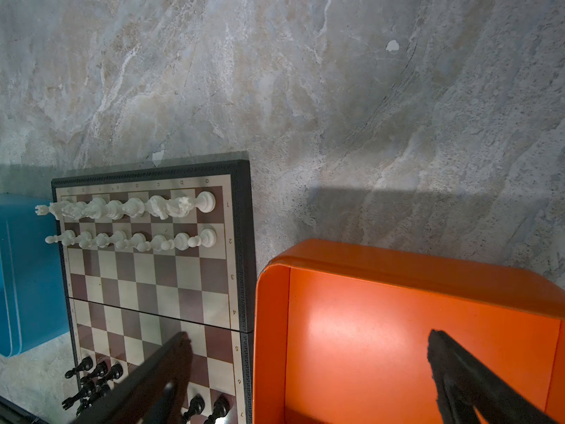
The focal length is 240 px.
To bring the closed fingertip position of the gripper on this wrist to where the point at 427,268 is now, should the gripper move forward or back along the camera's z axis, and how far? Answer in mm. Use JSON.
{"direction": "forward", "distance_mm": 41}

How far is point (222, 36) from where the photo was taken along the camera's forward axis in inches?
8.69

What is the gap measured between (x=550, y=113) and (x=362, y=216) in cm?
12.6

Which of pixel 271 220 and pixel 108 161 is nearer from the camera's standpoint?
pixel 271 220

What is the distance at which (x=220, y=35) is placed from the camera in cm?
22.2

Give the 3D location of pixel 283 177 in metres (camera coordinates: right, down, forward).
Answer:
(0.003, -0.028, 0.207)

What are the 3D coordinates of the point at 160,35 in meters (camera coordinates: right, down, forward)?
(-0.121, -0.167, 0.254)

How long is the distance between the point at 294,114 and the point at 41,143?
386mm

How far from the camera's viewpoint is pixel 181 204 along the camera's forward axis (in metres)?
0.208

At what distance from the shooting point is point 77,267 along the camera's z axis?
0.332 metres

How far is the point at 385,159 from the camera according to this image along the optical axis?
168 mm

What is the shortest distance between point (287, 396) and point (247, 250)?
132mm

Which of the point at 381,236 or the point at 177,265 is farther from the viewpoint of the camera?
the point at 177,265

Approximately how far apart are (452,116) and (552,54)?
0.189ft

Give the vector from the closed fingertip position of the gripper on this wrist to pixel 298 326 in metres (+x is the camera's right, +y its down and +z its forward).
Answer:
(0.006, 0.045, 0.117)

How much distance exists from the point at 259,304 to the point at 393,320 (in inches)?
4.00

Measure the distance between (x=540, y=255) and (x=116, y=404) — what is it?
216 mm

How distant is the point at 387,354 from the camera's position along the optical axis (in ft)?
0.584

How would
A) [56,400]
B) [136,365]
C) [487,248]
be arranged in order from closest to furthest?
[487,248]
[136,365]
[56,400]

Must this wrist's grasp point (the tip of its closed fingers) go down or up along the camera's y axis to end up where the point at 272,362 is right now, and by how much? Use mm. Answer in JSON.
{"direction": "down", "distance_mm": 62}

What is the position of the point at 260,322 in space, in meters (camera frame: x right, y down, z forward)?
(-0.014, 0.071, 0.167)

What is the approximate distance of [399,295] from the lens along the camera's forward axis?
0.557ft

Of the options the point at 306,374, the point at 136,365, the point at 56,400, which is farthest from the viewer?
the point at 56,400

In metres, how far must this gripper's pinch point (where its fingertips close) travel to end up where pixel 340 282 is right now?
0.103

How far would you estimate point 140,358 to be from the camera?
0.295 m

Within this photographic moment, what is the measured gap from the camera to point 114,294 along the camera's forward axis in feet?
0.993

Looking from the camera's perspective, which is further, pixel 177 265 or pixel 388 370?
pixel 177 265
